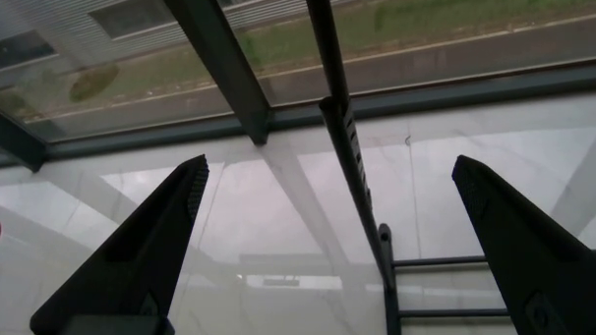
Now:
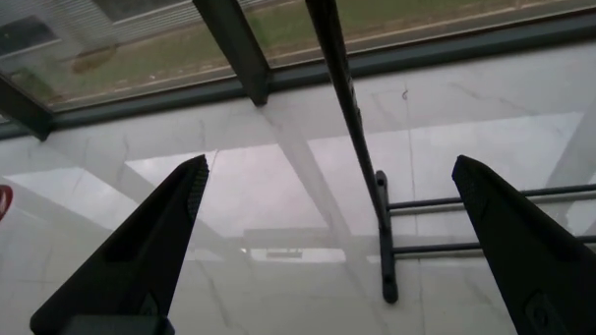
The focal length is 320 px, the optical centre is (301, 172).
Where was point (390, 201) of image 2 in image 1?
[395, 258]
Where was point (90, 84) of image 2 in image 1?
[86, 117]
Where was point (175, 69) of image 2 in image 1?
[173, 104]
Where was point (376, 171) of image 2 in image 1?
[378, 222]
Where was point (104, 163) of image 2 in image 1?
[98, 199]
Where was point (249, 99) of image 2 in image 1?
[248, 138]
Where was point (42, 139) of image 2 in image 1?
[34, 171]
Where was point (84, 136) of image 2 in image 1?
[78, 167]
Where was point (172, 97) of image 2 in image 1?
[170, 132]
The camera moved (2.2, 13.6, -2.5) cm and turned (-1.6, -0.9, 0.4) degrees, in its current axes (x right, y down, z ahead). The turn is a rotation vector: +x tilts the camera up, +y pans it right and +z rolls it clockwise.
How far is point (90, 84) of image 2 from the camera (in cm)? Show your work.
Match in image 1: (86, 117)
Lens distortion: small
With the camera's turn undone = (86, 117) rotated by (1.6, 0.9, -0.4) degrees = (92, 110)
Parallax in y = 110 − 84 = 26 px
Pixels from centre = 110 − 172 = -62 px
Depth = (focal length × move down − pixels from centre × move ahead) ÷ parallax = (320 × 13.6 − (-62) × (-2.5)) ÷ 26 = (4352 − 155) ÷ 26 = 4197 ÷ 26 = 161.4 cm
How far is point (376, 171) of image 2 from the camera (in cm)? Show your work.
Match in image 1: (378, 222)
Lens distortion: small
With the camera's turn undone = (378, 222) rotated by (1.6, 0.9, -0.4) degrees = (383, 213)
Parallax in y = 213 − 171 = 42 px
Pixels from centre = 213 − 172 = 41 px
Depth = (focal length × move down − pixels from centre × move ahead) ÷ parallax = (320 × 13.6 − 41 × (-2.5)) ÷ 42 = (4352 − (-102.5)) ÷ 42 = 4454.5 ÷ 42 = 106.1 cm
